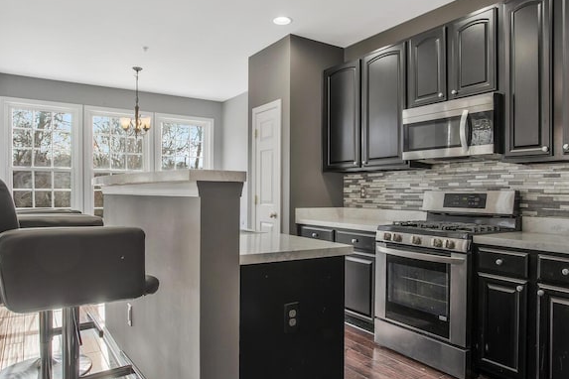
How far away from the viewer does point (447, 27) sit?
3.07 meters

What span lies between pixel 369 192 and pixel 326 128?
31.8 inches

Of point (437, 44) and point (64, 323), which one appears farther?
point (437, 44)

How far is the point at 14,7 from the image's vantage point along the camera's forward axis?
354cm

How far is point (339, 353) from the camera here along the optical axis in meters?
1.69

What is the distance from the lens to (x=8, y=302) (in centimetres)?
129

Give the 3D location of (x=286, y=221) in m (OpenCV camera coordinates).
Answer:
(0.02, 0.32, 4.09)

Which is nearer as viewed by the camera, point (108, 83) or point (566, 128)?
point (566, 128)

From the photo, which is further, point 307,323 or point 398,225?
point 398,225

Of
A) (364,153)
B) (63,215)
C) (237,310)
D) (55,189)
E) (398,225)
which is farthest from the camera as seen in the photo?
(55,189)

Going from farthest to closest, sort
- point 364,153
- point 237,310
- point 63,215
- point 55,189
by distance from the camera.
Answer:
point 55,189 > point 364,153 > point 63,215 > point 237,310

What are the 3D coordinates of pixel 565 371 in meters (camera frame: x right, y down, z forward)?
(1.47, 0.95, 2.13)

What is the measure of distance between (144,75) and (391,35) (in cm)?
332

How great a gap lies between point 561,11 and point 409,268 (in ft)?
6.03

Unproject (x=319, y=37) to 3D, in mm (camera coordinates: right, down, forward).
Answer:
(350, -1533, 4154)

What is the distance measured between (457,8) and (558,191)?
1.67 meters

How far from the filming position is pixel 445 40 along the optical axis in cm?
308

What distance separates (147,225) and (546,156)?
238 centimetres

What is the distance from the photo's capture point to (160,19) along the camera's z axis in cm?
375

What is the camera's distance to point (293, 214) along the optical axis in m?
4.08

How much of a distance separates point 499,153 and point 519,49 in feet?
2.18

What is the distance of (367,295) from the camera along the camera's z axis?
336cm

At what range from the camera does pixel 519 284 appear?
2.32 meters
